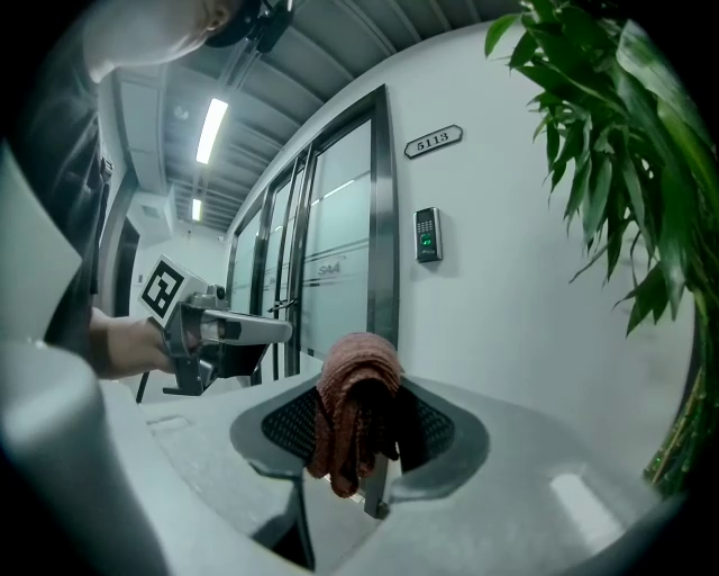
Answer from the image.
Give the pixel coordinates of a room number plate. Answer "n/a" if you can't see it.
(433,140)
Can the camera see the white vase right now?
No
